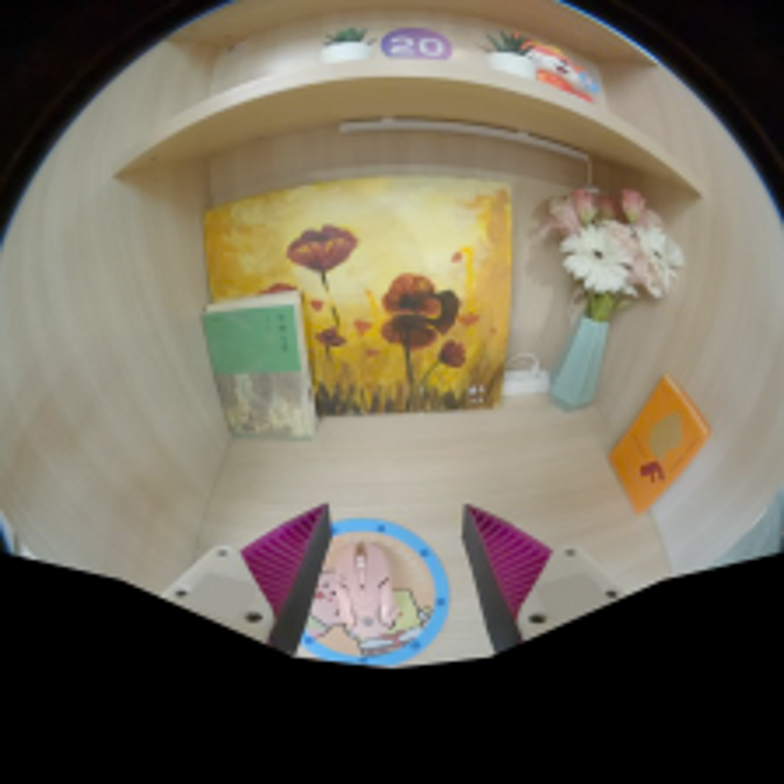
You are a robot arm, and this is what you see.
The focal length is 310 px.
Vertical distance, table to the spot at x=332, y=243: 0.298 meters
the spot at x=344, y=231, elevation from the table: 0.315 meters
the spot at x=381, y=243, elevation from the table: 0.292 meters
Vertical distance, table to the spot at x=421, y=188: 0.375 meters
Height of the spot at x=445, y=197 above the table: 0.362 meters
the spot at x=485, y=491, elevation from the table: 0.000 meters
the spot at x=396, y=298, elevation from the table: 0.208 meters
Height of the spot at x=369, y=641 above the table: 0.000 meters
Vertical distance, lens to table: 0.395 meters
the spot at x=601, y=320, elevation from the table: 0.205 meters
